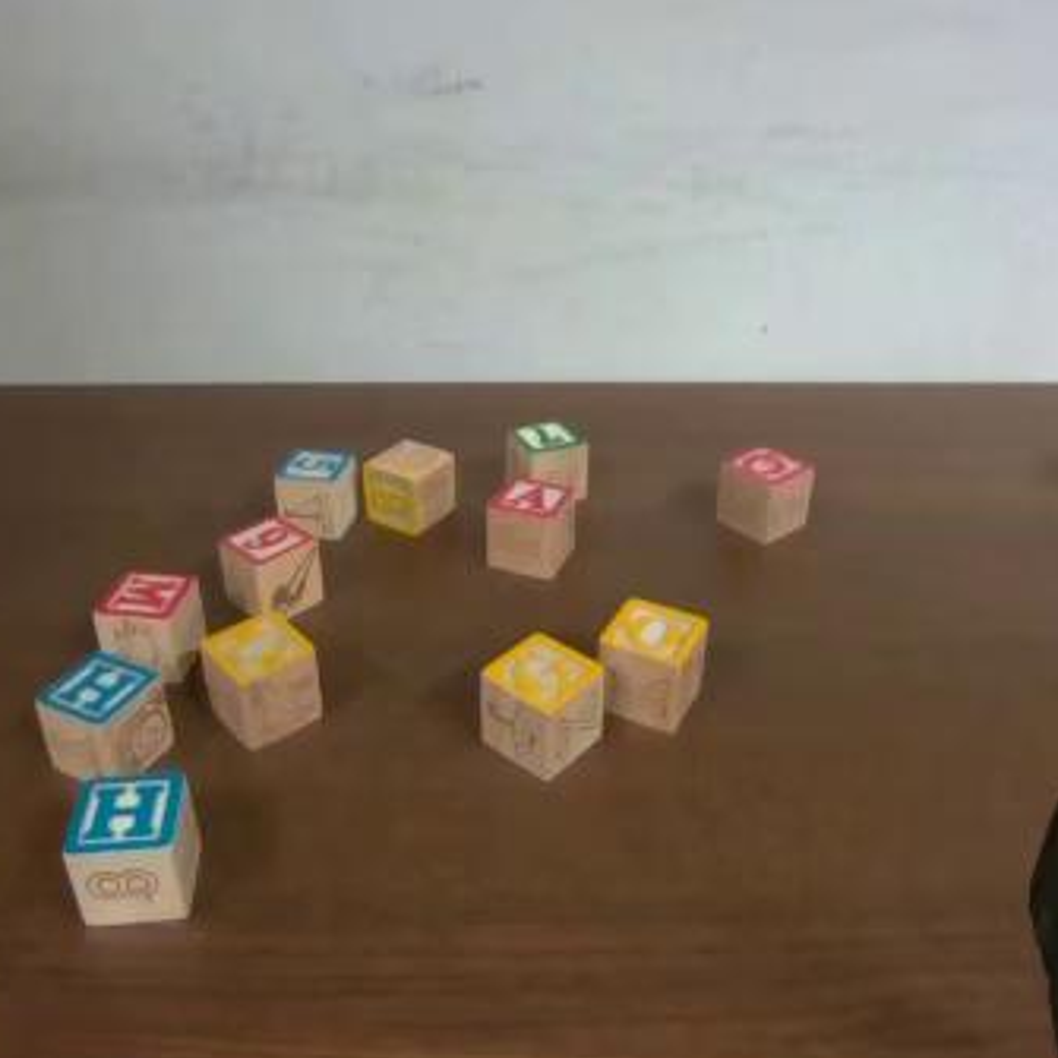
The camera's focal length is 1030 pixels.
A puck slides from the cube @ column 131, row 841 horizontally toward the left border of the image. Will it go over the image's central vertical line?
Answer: no
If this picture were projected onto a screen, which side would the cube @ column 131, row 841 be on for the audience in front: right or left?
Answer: left
